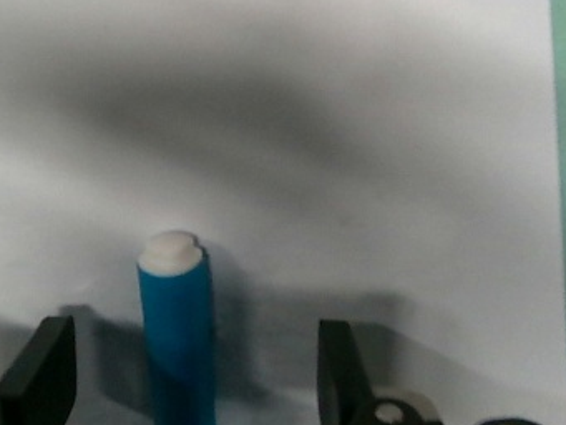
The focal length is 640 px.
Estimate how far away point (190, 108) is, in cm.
15.4
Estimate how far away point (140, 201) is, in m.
0.159
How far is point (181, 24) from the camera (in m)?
0.151
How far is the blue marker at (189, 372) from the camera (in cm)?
15.5
